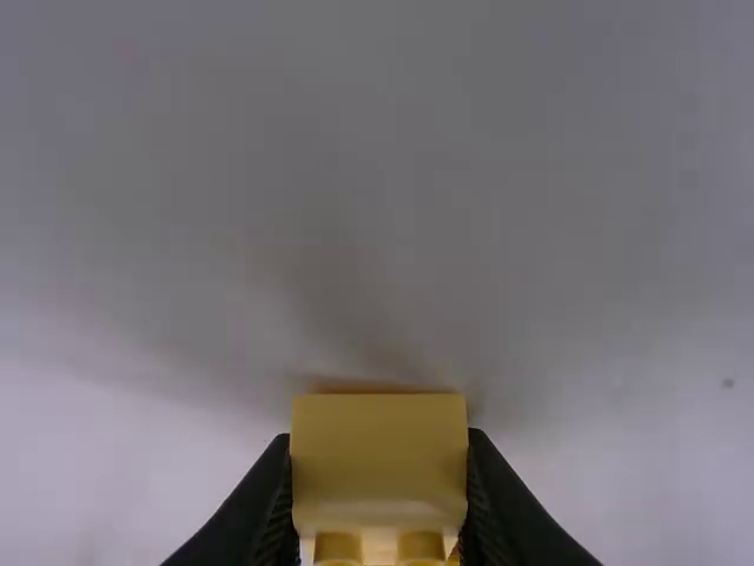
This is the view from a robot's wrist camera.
Fingertips: closer than 0.034 metres to the loose light yellow block seen at [379, 461]? -> yes
